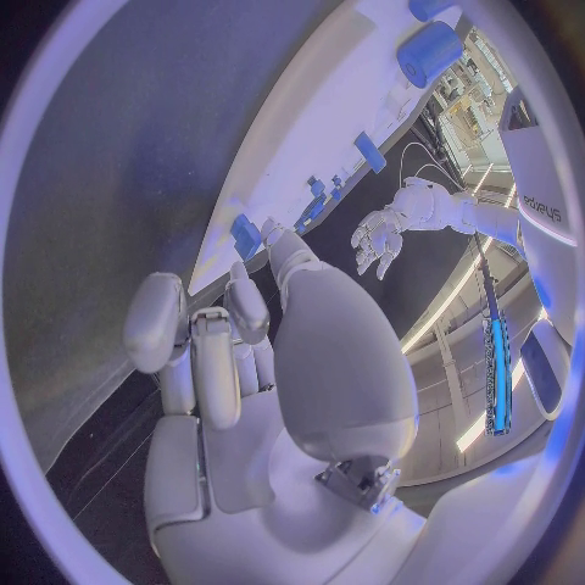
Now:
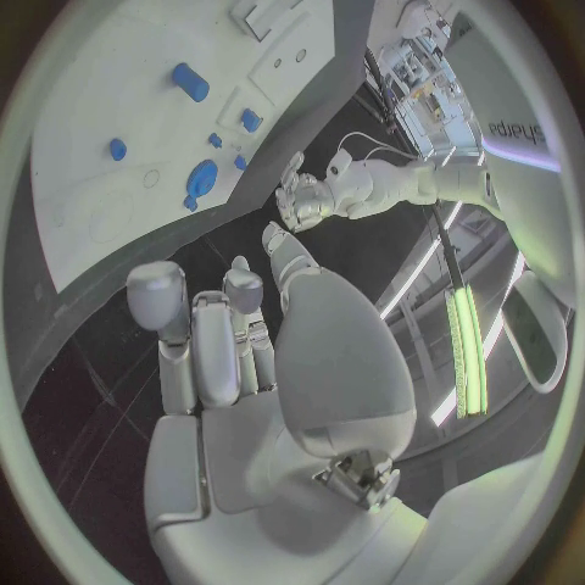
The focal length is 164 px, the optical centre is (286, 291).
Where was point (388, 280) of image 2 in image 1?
[427, 303]
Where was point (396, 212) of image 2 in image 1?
[442, 233]
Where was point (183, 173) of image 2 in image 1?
[306, 201]
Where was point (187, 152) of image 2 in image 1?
hidden
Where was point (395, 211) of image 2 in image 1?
[441, 232]
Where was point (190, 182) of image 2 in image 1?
[308, 209]
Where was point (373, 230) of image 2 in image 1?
[418, 253]
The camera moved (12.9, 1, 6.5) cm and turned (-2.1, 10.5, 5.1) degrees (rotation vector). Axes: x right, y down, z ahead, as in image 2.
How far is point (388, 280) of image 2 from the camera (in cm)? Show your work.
Match in image 1: (427, 303)
Lens distortion: too large to triangulate
Depth by eye ≈ 120.6 cm
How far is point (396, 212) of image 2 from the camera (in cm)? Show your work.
Match in image 1: (442, 233)
Lens distortion: too large to triangulate
Depth by eye ≈ 104.4 cm
